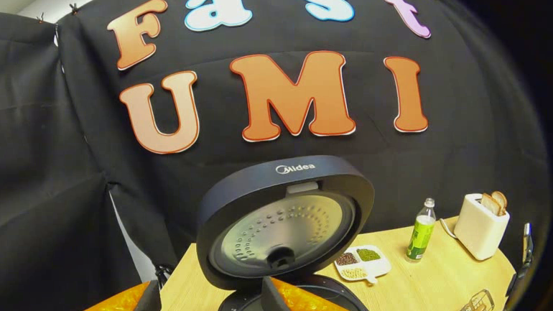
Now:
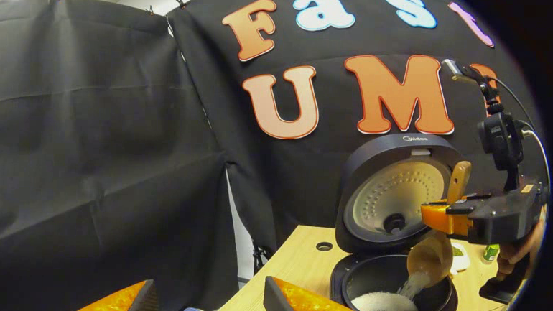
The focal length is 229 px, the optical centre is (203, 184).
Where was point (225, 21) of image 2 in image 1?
[111, 26]
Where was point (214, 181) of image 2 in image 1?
[96, 206]
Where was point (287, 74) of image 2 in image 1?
[166, 81]
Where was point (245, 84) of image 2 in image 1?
[123, 96]
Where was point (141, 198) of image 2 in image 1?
[16, 237]
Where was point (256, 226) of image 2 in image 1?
[150, 247]
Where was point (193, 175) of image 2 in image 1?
[70, 202]
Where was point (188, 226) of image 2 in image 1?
[76, 258]
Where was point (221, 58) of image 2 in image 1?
[101, 68]
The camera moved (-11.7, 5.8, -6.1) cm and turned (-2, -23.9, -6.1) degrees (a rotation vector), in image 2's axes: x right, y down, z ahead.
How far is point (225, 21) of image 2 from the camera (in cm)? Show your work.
In image 1: (111, 26)
Lens distortion: too large to triangulate
Estimated depth ~ 85.0 cm
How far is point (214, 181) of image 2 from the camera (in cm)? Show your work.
In image 1: (96, 206)
Lens distortion: too large to triangulate
Estimated depth ~ 113.7 cm
